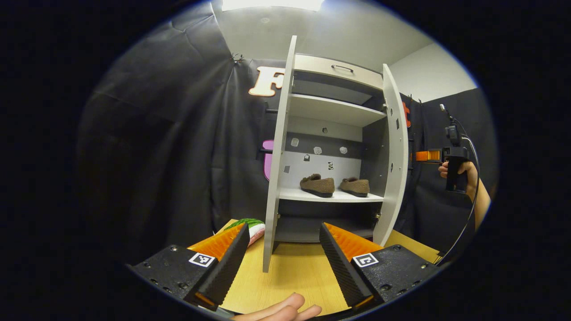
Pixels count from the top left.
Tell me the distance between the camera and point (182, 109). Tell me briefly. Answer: 462 mm.
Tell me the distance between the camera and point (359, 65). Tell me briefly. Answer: 509 mm.
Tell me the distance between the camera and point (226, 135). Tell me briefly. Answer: 800 mm.
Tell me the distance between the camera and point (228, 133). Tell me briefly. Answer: 817 mm.
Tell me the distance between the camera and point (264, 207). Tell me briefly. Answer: 847 mm.
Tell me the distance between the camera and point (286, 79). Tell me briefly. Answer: 253 mm.
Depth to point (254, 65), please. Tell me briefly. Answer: Roughly 802 mm from the viewpoint.
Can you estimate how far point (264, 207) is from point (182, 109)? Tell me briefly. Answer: Looks like 772 mm.
